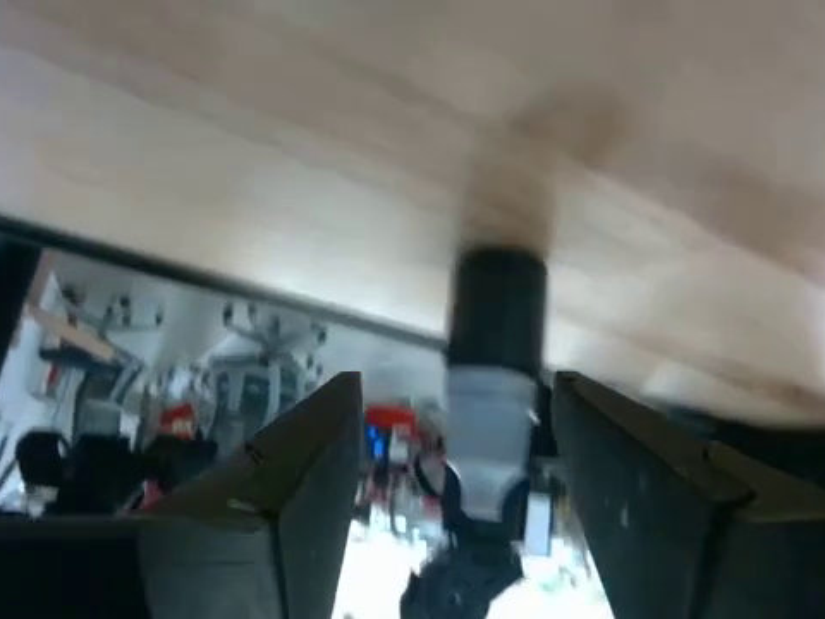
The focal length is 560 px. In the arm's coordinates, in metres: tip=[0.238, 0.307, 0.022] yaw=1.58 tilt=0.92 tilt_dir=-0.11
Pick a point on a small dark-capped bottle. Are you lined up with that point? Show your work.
Small dark-capped bottle: at (492, 372)
Spot straight below the gripper: (488, 268)
Error right in the image ≈ 0.002 m
Error up in the image ≈ 0.008 m (measured in the arm's xy plane; from this camera angle, the point appears below the landing spot)
Image right, in the arm's axes = (cos(yaw), sin(yaw)) = (cos(1.58), sin(1.58)) = (-0.009, 1.000)
Image up, in the arm's axes = (-sin(yaw), cos(yaw)) = (-1.000, -0.009)
Move = error right × image right + error up × image up = 0.002 × (-0.009, 1.000) + 0.008 × (-1.000, -0.009) = (-0.008, 0.002) m
Target = tip + move = (0.238, 0.307) + (-0.008, 0.002) = (0.230, 0.309) m
Length of the move = √((-0.008)² + 0.002²) = 0.008 m
Lined up (within 0.02 m)? 0.008 < 0.02, so yes
